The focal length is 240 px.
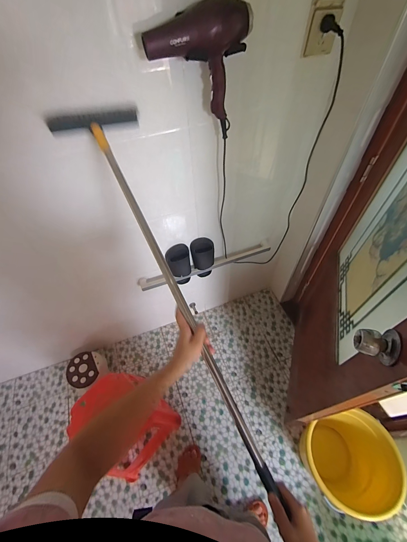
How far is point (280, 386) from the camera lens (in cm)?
139.4

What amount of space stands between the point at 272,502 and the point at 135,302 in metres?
1.296

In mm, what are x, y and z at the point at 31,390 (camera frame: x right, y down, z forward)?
(-1028, 712, 1438)

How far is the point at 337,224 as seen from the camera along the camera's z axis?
3.597 feet

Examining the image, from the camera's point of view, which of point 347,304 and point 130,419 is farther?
point 347,304

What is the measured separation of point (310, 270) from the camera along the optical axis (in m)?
1.380

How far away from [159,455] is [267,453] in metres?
0.548

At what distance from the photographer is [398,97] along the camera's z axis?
70.4 cm

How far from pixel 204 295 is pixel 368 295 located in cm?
102.9

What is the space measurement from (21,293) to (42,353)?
1.410 feet

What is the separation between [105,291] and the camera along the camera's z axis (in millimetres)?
1540

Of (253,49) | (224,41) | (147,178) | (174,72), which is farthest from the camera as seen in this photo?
(253,49)

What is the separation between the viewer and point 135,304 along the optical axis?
1582mm

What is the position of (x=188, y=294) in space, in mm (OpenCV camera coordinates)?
(-95, 149, 1515)

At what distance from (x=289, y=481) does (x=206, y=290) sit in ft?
3.447

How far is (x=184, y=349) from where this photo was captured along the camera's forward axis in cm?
45.7

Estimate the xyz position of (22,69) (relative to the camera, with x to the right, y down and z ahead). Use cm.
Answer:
(-40.5, -45.2, 53.8)

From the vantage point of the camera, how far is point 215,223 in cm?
106.1

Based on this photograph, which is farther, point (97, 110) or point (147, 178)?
point (147, 178)

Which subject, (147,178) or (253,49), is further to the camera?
(253,49)

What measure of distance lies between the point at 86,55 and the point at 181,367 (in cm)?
71.9

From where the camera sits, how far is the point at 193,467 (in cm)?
119.4

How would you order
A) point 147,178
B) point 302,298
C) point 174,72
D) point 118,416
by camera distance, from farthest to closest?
point 302,298
point 147,178
point 174,72
point 118,416
